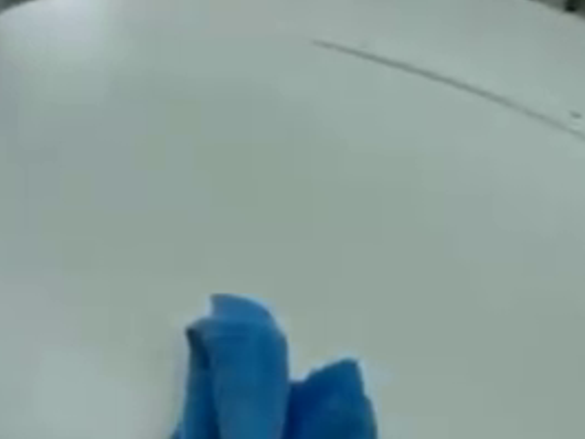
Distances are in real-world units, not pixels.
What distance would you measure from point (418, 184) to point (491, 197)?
4.3 centimetres

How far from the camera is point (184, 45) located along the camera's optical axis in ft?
1.258

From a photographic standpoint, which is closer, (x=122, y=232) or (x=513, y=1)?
(x=122, y=232)

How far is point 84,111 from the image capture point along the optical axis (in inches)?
11.26

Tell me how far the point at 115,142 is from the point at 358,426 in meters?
0.212

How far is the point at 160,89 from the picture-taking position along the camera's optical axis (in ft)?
1.027

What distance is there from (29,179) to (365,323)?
0.191m

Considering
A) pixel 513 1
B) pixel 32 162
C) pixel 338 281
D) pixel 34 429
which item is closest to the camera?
pixel 34 429

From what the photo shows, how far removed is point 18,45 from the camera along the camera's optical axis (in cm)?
40.1

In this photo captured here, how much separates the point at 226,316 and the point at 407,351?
0.247 feet

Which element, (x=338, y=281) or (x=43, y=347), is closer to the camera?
(x=43, y=347)

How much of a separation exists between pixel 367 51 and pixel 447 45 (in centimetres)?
10.7

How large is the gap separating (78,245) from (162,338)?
66mm

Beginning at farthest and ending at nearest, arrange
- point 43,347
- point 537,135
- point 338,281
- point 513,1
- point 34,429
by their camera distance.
point 513,1
point 537,135
point 338,281
point 43,347
point 34,429

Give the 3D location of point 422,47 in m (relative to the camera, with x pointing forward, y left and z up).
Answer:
(0.421, -0.129, 0.167)

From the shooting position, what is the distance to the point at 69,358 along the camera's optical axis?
0.150 metres

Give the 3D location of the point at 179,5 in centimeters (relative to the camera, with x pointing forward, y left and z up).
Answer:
(48.9, 12.2, 25.0)

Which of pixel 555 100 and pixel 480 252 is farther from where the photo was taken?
pixel 555 100

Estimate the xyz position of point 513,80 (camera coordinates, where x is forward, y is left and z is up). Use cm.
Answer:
(38.6, -20.7, 13.0)

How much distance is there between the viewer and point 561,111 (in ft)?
1.153

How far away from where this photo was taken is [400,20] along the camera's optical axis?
0.485 meters

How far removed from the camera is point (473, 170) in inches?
10.26

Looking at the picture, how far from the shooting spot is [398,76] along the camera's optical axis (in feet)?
1.172
